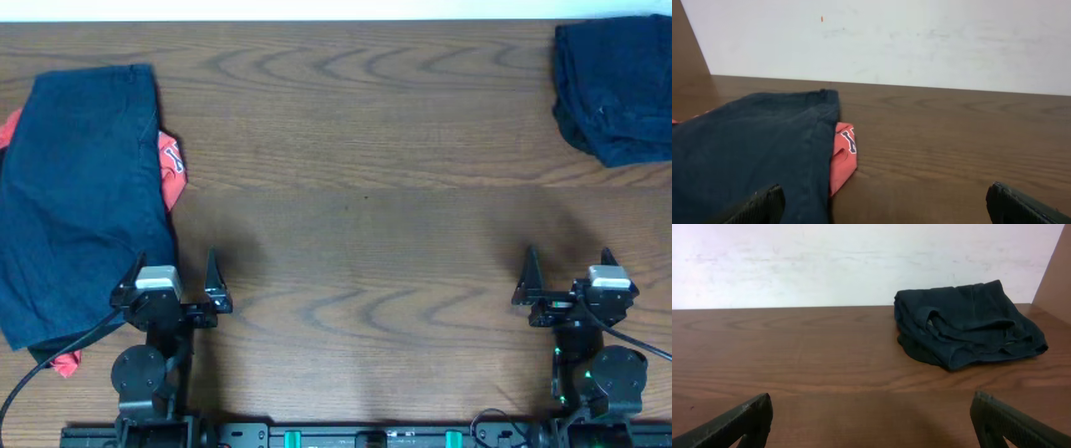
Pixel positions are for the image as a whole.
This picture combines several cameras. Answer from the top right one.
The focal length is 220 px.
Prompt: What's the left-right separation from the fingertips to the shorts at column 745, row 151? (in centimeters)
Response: 19.4 centimeters to the left, approximately.

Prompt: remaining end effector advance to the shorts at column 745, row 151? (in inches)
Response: Still 6.8 inches.

